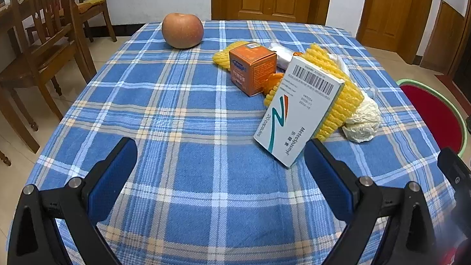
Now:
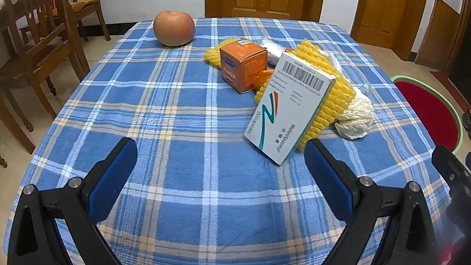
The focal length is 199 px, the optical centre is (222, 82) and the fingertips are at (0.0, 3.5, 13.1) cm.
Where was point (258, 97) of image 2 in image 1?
[267, 101]
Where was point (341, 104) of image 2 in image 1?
[349, 108]
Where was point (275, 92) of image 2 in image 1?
[285, 96]
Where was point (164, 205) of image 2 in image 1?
[173, 207]
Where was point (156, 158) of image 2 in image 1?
[166, 160]
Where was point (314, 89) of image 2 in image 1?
[324, 92]
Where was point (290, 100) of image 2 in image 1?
[300, 103]
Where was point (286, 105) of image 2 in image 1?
[296, 109]
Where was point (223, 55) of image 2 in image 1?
[232, 58]
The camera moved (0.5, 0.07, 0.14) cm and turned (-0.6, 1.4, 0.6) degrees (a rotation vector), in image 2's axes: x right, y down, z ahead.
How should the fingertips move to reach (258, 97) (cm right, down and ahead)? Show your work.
Match in image 1: (267, 101)
Lens distortion: small
With the camera's turn undone = (267, 101) rotated by (0.6, -1.4, -0.6) degrees = (262, 98)
Disparity in x = 262 − 258 = 4 px, too small to triangulate
Estimated depth ≈ 20.3 cm
Right of the camera = (x − centre x) × depth ÷ focal length = (258 − 222) × 20.3 ÷ 199 = 3.7 cm
Down from the camera = (y − centre y) × depth ÷ focal length = (97 − 82) × 20.3 ÷ 199 = 1.5 cm
Offset = (right, down, depth) − fingertips = (3.7, 1.5, 20.3) − (0.0, 3.5, 13.1) = (3.7, -2.0, 7.2) cm
Between the fingers? no
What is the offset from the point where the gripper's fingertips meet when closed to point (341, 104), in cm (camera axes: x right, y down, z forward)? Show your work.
Match in image 1: (349, 108)
Lens distortion: too large to triangulate
Estimated depth ≈ 15.0 cm
Right of the camera ≈ 10.3 cm
Down from the camera ≈ 1.9 cm
Offset = (right, down, depth) − fingertips = (10.3, 1.9, 15.0) − (0.0, 3.5, 13.1) = (10.3, -1.6, 1.9) cm
Between the fingers? no
